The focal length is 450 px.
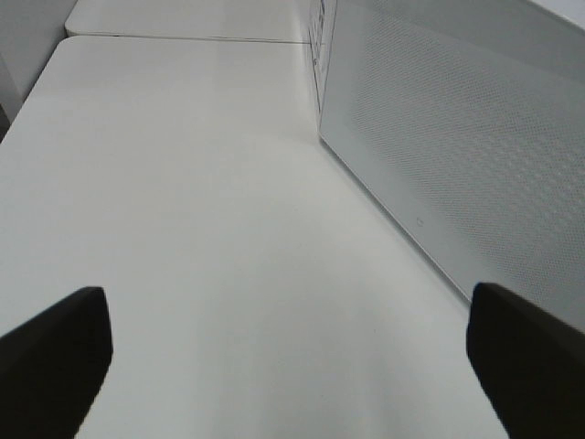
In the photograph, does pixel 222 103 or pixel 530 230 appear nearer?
pixel 530 230

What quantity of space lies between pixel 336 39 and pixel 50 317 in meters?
0.413

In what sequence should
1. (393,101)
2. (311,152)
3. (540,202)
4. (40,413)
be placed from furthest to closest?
1. (311,152)
2. (393,101)
3. (540,202)
4. (40,413)

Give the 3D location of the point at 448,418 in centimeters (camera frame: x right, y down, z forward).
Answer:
(11.7, 16.2, 33.7)

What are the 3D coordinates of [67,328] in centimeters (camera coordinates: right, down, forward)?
(-4.8, 2.8, 9.8)

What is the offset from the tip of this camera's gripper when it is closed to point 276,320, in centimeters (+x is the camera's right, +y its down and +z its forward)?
(-1.2, 7.1, 26.3)

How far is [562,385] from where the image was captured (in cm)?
8.5

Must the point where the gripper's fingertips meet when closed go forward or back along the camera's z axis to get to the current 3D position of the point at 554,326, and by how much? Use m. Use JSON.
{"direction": "back", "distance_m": 0.025}

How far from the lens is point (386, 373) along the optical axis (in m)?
0.357

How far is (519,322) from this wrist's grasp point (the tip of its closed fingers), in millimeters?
55

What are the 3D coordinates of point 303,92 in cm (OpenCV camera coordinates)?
(1.8, -14.6, 61.8)

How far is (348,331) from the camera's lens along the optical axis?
38.0 cm

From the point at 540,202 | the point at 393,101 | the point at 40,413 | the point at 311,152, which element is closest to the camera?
the point at 40,413

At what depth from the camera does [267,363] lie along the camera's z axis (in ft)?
1.173

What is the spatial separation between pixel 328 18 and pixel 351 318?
0.314m

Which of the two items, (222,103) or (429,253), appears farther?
(222,103)

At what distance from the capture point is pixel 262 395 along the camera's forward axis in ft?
1.118

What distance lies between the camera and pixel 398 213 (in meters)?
0.451

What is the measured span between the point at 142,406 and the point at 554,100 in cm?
34.0

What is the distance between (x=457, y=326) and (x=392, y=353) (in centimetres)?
6.5

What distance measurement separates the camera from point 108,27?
28.16 inches

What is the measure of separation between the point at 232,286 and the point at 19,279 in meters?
0.185

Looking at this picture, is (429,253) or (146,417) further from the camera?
(429,253)

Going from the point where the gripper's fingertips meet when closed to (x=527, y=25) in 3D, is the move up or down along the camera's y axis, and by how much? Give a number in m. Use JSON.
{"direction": "up", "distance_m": 0.132}

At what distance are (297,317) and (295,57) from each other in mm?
431

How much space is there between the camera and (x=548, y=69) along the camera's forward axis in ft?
0.853

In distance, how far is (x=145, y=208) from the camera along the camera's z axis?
1.514 ft
